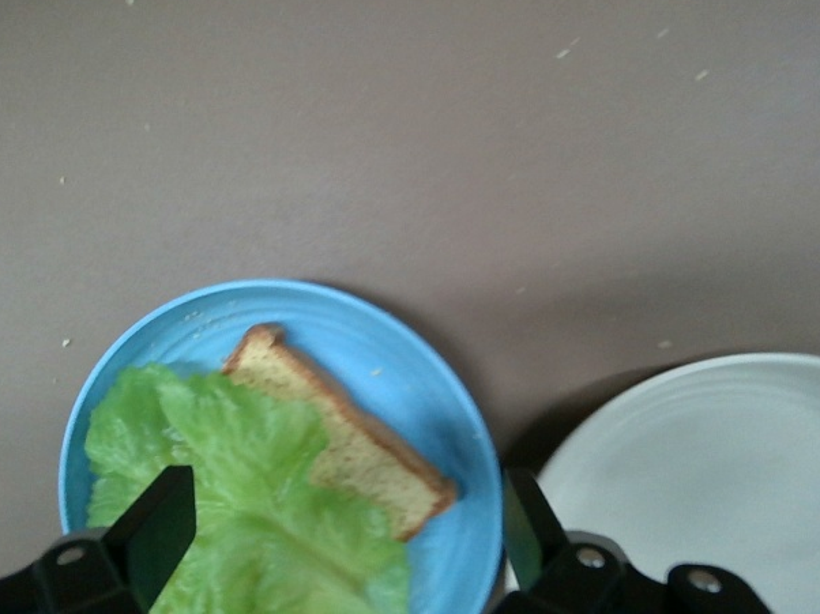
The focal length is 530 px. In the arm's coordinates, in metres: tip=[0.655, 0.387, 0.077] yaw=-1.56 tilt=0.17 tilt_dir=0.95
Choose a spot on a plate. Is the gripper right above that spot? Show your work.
Plate: pixel (395, 376)
Spot straight below the gripper: (383, 424)
Gap right in the picture ≈ 0.005 m
Gap up in the picture ≈ 0.020 m
Picture right, in the arm's axes = (cos(yaw), sin(yaw)) = (cos(-1.56), sin(-1.56)) = (0.011, -1.000)
Picture up, in the arm's axes = (-sin(yaw), cos(yaw)) = (1.000, 0.011)
Move = gap right × picture right + gap up × picture up = 0.005 × (0.011, -1.000) + 0.020 × (1.000, 0.011) = (0.020, -0.005) m
New position = tip + move = (0.655, 0.387) + (0.020, -0.005) = (0.675, 0.382) m
Distance to move = √(0.020² + (-0.005)²) = 0.021 m
Lined up (within 0.02 m)? 0.021 ≥ 0.02, so no
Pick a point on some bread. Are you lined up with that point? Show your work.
Bread: pixel (365, 460)
Spot straight below the gripper: (383, 424)
Gap right in the picture ≈ -0.007 m
Gap up in the picture ≈ -0.015 m
Picture right, in the arm's axes = (cos(yaw), sin(yaw)) = (cos(-1.56), sin(-1.56)) = (0.011, -1.000)
Picture up, in the arm's axes = (-sin(yaw), cos(yaw)) = (1.000, 0.011)
Move = gap right × picture right + gap up × picture up = -0.007 × (0.011, -1.000) + (-0.015) × (1.000, 0.011) = (-0.015, 0.007) m
New position = tip + move = (0.655, 0.387) + (-0.015, 0.007) = (0.640, 0.394) m
Distance to move = √((-0.015)² + 0.007²) = 0.017 m
Lined up (within 0.02 m)? 0.017 < 0.02, so yes
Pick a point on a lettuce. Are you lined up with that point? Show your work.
Lettuce: pixel (284, 545)
Spot straight below the gripper: (383, 424)
Gap right in the picture ≈ -0.038 m
Gap up in the picture ≈ -0.045 m
Picture right, in the arm's axes = (cos(yaw), sin(yaw)) = (cos(-1.56), sin(-1.56)) = (0.011, -1.000)
Picture up, in the arm's axes = (-sin(yaw), cos(yaw)) = (1.000, 0.011)
Move = gap right × picture right + gap up × picture up = -0.038 × (0.011, -1.000) + (-0.045) × (1.000, 0.011) = (-0.045, 0.038) m
New position = tip + move = (0.655, 0.387) + (-0.045, 0.038) = (0.610, 0.425) m
Distance to move = √((-0.045)² + 0.038²) = 0.059 m
Lined up (within 0.02 m)? 0.059 ≥ 0.02, so no
